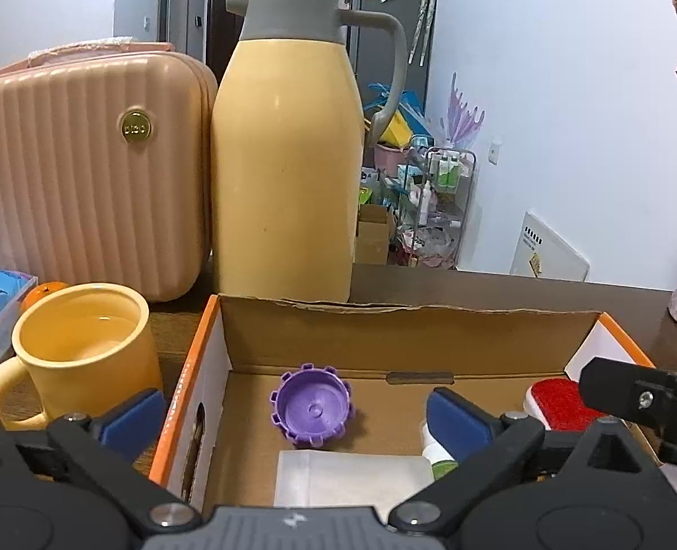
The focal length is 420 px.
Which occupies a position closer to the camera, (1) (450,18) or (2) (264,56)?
(2) (264,56)

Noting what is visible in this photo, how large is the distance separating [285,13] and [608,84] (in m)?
1.06

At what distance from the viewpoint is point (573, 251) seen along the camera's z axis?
43.44 inches

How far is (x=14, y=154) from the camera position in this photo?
27.9 cm

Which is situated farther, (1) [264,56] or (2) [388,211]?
(2) [388,211]

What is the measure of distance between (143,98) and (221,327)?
18.7cm

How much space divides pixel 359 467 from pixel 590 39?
1.32 meters

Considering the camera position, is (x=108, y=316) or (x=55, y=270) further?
(x=55, y=270)

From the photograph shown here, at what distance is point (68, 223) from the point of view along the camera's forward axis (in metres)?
0.32

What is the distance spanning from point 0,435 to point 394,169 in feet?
8.00

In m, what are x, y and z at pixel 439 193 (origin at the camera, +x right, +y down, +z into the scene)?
(0.475, -0.380, 1.902)

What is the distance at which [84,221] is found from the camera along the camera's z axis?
319 mm

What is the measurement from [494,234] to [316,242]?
148.6 centimetres

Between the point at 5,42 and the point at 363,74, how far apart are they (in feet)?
8.02

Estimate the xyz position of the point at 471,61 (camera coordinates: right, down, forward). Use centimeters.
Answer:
(69.4, -107.5, 187.1)

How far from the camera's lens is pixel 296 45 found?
0.30 m

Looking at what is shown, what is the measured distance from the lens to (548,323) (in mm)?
316

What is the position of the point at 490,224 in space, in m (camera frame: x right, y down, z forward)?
(0.649, -0.216, 1.714)

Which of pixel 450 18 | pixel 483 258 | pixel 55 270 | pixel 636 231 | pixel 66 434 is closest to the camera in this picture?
pixel 66 434

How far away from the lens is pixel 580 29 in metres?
0.98

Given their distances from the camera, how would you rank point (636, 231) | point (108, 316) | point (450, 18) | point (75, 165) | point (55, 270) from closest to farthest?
point (108, 316), point (75, 165), point (55, 270), point (636, 231), point (450, 18)

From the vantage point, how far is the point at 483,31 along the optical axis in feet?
5.53

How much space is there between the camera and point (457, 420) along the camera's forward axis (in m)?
0.12
